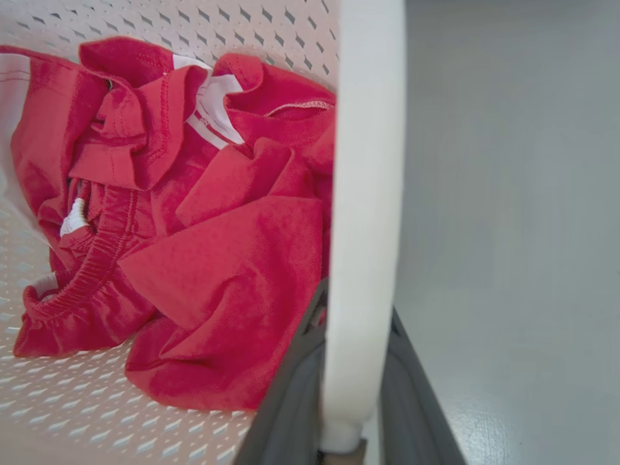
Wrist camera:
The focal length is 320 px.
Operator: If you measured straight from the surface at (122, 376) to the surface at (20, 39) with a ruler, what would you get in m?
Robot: 0.184 meters
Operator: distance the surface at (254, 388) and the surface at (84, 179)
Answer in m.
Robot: 0.150 meters
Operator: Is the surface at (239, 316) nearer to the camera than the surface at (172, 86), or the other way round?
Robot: the surface at (239, 316)
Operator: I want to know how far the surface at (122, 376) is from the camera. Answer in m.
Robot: 0.185 meters
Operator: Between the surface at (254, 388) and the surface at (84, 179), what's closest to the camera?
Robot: the surface at (254, 388)
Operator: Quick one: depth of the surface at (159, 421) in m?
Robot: 0.165 meters
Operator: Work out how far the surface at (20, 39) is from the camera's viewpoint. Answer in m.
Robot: 0.181 meters
